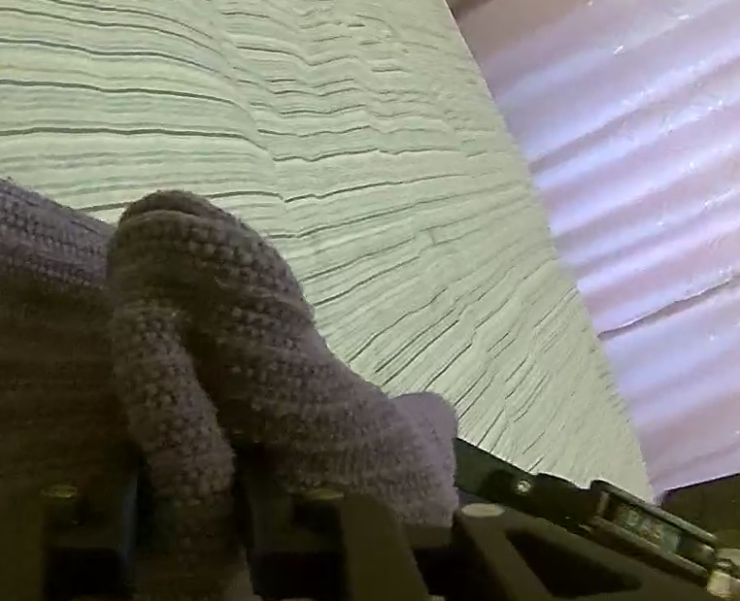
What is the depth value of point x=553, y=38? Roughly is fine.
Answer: 1.8 m
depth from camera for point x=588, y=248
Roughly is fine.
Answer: 1.8 m
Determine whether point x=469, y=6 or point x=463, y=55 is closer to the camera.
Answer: point x=463, y=55
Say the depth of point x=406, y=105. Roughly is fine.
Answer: 0.7 m
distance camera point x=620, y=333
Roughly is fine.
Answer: 1.8 m
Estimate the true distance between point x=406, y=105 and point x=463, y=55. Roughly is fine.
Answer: 0.5 m
